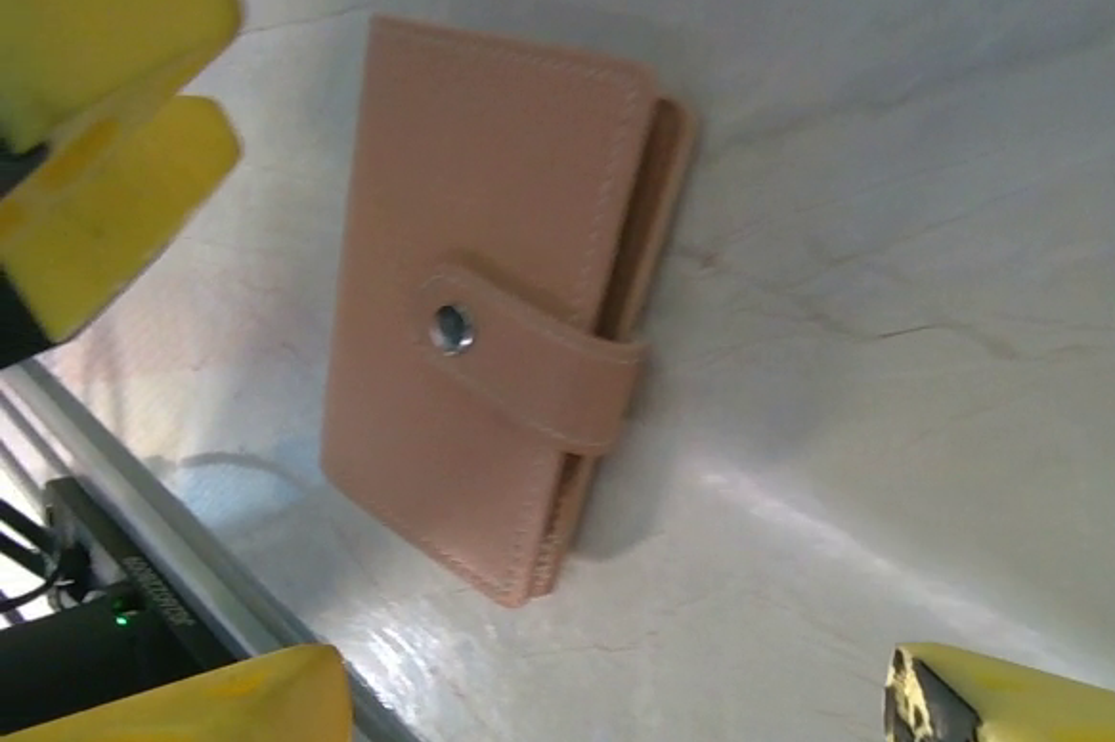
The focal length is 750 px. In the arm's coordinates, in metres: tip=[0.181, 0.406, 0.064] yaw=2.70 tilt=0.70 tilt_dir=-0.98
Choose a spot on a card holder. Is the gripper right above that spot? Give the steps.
Card holder: at (488, 370)
Where the gripper would land: (782, 566)
Gap right in the picture ≈ -0.049 m
Gap up in the picture ≈ 0.036 m
Picture right, in the arm's axes = (cos(yaw), sin(yaw)) = (cos(2.70), sin(2.70)) = (-0.904, 0.427)
Picture up, in the arm's axes = (-sin(yaw), cos(yaw)) = (-0.427, -0.904)
Move = gap right × picture right + gap up × picture up = -0.049 × (-0.904, 0.427) + 0.036 × (-0.427, -0.904) = (0.029, -0.053) m
Goal = tip + move = (0.181, 0.406) + (0.029, -0.053) = (0.210, 0.353) m
Length of the move = √(0.029² + (-0.053)²) = 0.060 m
Lined up (within 0.02 m)? 0.060 ≥ 0.02, so no
